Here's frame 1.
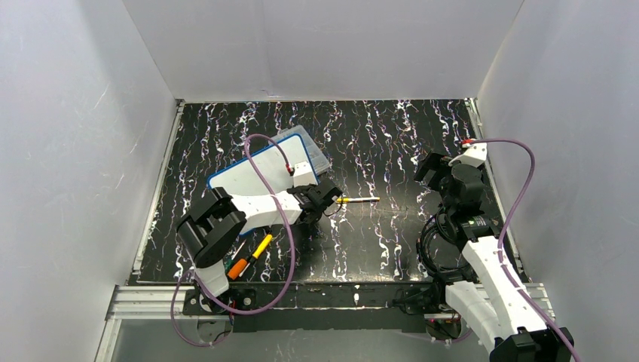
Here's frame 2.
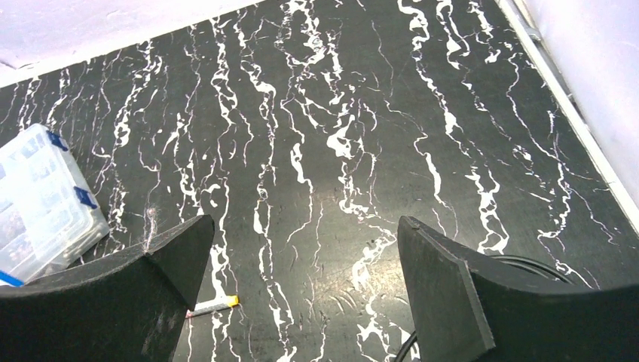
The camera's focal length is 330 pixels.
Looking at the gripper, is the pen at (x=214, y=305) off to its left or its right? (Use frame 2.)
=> left
